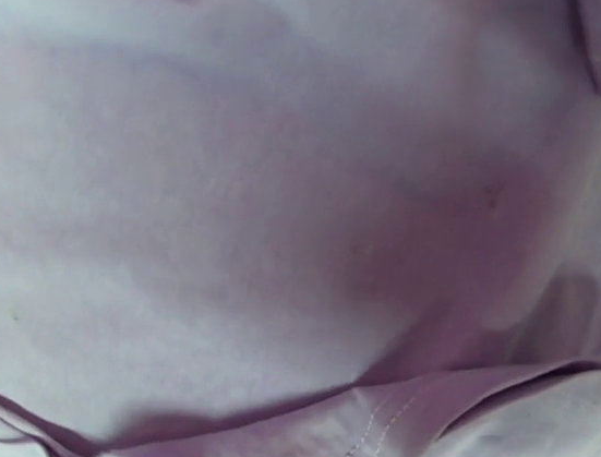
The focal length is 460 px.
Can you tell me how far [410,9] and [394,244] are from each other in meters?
0.08

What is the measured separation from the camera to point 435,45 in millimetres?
133

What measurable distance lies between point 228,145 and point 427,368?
9.2 centimetres

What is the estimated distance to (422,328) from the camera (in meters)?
0.14

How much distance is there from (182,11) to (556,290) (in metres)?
0.15

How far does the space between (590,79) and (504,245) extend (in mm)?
78

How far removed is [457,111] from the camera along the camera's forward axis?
0.443ft

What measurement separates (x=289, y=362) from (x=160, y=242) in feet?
0.17

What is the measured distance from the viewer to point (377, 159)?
5.26 inches

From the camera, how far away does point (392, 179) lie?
0.13 m

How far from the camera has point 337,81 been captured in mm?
131

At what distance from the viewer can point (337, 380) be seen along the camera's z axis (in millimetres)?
136

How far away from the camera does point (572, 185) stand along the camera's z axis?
0.462 ft

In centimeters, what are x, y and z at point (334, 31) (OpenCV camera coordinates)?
(1.0, -6.0, 13.0)

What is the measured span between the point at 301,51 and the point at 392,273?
7.2 cm

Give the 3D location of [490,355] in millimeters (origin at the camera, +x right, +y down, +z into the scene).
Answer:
(65, 41, 141)

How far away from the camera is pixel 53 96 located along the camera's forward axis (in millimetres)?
123

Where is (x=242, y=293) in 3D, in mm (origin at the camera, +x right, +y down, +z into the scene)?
(-17, 19, 132)
